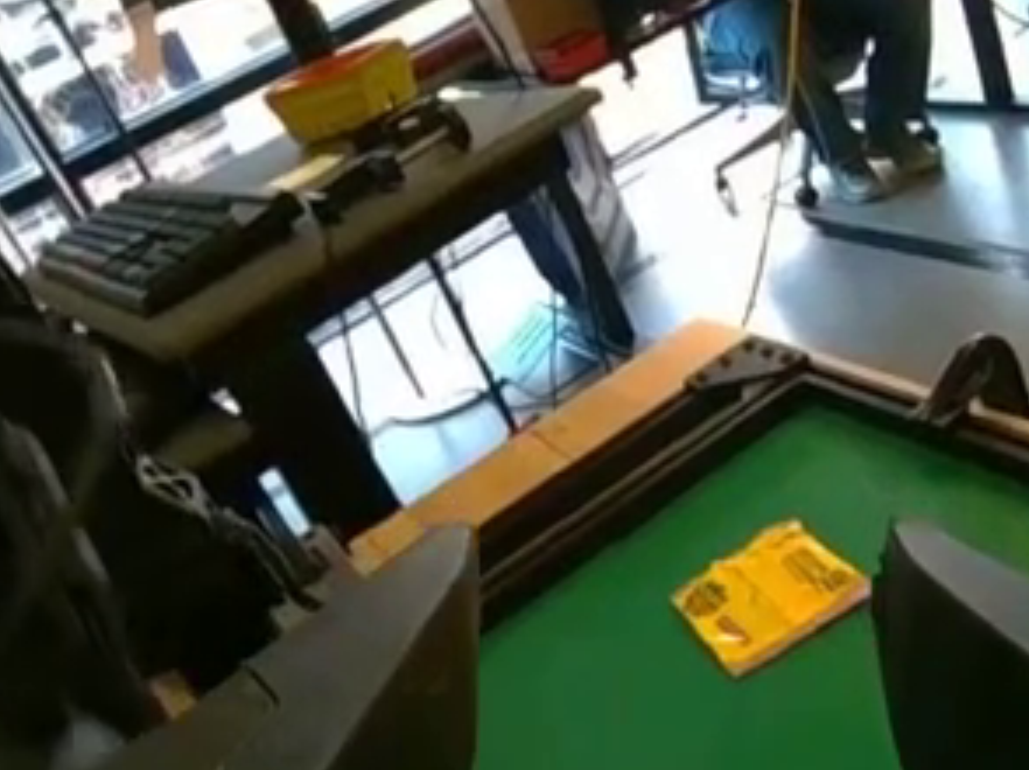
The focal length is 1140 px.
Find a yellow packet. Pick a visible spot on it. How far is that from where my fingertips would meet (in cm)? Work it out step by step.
Where the fingertips would meet: at (692, 569), depth ≈ 10.9 cm
Yellow packet: at (778, 586), depth ≈ 56.6 cm
Forward = object depth − fingertip depth = 56.6 − 10.9 = 45.7 cm
Right of the fingertips ≈ 8.7 cm
Down from the fingertips ≈ 8.7 cm
Total distance = √(forward² + right² + down²) = √(45.7² + 8.7² + 8.7²) = 47.3 cm
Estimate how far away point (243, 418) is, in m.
0.925
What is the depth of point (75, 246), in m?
1.162
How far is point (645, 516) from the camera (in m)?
0.670
